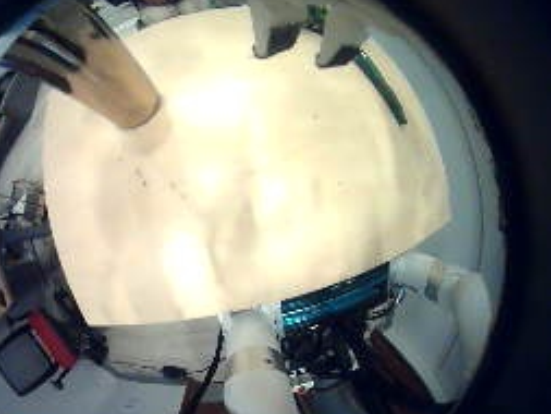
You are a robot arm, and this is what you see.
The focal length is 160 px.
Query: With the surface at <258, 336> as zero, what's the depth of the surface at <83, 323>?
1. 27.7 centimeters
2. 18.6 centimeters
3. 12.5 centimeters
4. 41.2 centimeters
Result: 1.
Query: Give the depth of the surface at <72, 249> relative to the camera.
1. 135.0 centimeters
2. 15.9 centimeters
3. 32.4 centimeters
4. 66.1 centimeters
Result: 2.
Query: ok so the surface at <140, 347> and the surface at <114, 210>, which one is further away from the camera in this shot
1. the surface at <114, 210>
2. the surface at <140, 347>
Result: 2.
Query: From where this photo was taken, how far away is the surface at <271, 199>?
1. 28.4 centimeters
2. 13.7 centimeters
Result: 1.
